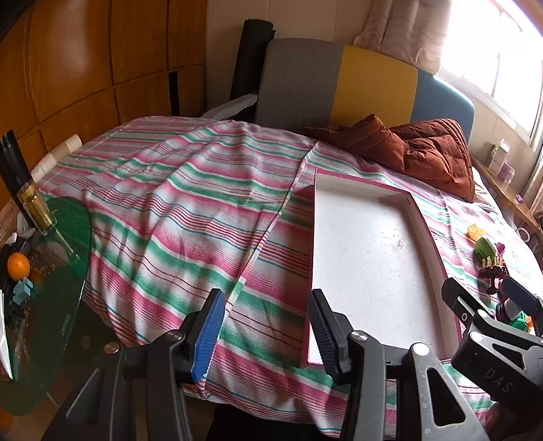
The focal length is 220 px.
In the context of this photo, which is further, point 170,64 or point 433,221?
point 170,64

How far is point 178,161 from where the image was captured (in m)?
0.413

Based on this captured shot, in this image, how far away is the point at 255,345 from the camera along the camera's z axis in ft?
0.578

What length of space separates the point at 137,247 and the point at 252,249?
153 millimetres

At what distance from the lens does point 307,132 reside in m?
0.560

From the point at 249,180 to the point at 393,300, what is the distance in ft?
0.926

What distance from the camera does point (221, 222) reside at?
11.45 inches

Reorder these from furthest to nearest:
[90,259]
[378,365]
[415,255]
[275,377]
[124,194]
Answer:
[124,194] → [415,255] → [90,259] → [275,377] → [378,365]

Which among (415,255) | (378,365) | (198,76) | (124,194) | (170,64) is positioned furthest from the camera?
(198,76)

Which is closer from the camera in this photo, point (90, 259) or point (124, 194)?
point (90, 259)

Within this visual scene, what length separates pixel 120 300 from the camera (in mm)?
190

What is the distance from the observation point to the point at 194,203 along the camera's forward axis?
12.57 inches

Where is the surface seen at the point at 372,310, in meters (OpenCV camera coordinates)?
(0.112, 0.097, 0.207)

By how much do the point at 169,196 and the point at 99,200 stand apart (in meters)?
0.151

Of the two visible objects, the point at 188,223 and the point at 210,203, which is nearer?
the point at 188,223

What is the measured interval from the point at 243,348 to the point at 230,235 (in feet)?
0.465

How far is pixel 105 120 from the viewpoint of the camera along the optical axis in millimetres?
668

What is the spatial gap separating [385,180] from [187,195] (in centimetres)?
38.7

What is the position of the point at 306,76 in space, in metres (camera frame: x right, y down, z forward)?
(0.169, -0.694, 0.877)

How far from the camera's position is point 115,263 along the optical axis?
21.8 centimetres

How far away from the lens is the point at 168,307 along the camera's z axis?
0.192m

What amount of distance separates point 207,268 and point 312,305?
157 mm

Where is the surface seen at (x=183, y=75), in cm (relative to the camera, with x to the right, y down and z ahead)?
(-51.3, -88.1, 101.8)
